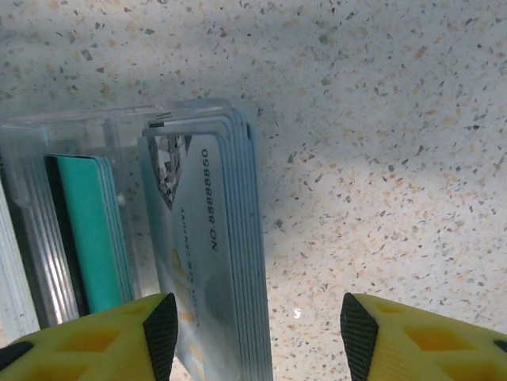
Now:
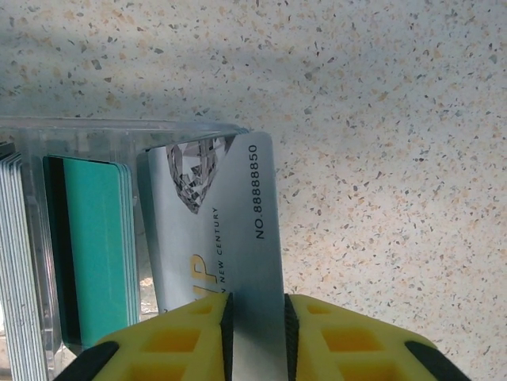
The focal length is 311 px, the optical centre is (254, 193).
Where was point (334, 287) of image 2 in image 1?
[372, 284]
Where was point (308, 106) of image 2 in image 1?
[326, 75]
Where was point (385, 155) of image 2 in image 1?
[427, 126]
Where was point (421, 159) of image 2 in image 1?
[476, 127]
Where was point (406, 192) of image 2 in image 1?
[458, 168]
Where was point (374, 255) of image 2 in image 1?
[419, 246]
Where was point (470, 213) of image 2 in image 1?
out of view
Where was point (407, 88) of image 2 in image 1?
[453, 38]
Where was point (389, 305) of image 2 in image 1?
[442, 303]
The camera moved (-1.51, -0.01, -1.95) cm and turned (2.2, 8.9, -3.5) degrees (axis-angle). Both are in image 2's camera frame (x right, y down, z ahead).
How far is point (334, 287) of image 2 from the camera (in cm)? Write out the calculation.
In image 1: (372, 284)
Lens distortion: small
Corrected for the turn = (372, 284) rotated by (-2.2, -8.9, 3.5) degrees = (315, 298)
Parallax in x = 315 - 334 = -19 px
Pixels from centre = 315 - 254 = 61 px
Depth = (focal length × move right - pixels from centre × move ahead) / parallax = (311 × (-1.51) - 61 × (-1.95)) / (-19) = (-469.61 - (-118.95)) / (-19) = -350.66 / (-19) = 18.5 cm
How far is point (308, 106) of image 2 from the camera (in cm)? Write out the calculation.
In image 1: (326, 75)
Lens distortion: small
Corrected for the turn = (326, 75) rotated by (-2.2, -8.9, 3.5) degrees = (282, 94)
Parallax in x = 282 - 308 = -26 px
Pixels from centre = 282 - 254 = 28 px
Depth = (focal length × move right - pixels from centre × move ahead) / parallax = (311 × (-1.51) - 28 × (-1.95)) / (-26) = (-469.61 - (-54.6)) / (-26) = -415.01 / (-26) = 16.0 cm
